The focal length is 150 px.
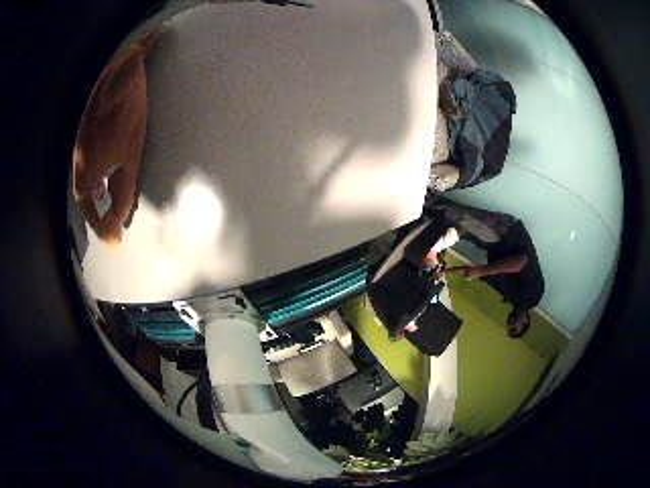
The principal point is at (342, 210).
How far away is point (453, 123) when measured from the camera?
68.6 cm

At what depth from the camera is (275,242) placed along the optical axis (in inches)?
5.52

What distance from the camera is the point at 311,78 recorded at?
3.88 inches

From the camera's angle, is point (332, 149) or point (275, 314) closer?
point (332, 149)

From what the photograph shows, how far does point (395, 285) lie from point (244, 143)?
932 mm

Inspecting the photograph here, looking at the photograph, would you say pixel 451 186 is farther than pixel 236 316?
Yes

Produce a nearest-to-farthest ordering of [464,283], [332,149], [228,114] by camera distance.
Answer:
[228,114], [332,149], [464,283]

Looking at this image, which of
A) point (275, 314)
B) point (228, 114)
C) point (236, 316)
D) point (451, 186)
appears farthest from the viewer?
point (451, 186)

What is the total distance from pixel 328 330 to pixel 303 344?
66.5cm

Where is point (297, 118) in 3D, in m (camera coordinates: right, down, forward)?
(-0.038, -0.071, 0.108)

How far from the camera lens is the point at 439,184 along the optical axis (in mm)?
633

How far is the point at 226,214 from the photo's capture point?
0.348ft

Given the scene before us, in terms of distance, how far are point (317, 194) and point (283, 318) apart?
0.895 feet

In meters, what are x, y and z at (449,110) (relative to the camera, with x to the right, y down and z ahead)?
(0.557, -0.511, 0.609)

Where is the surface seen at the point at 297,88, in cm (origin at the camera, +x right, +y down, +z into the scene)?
(-3.7, -9.4, 9.7)

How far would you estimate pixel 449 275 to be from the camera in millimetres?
1595

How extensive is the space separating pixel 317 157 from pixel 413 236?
0.93 meters

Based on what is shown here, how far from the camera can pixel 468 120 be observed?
0.70 meters

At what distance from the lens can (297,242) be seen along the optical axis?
154 millimetres

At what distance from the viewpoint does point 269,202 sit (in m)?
0.12

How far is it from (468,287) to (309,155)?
2.19m

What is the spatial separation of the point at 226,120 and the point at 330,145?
0.288 ft
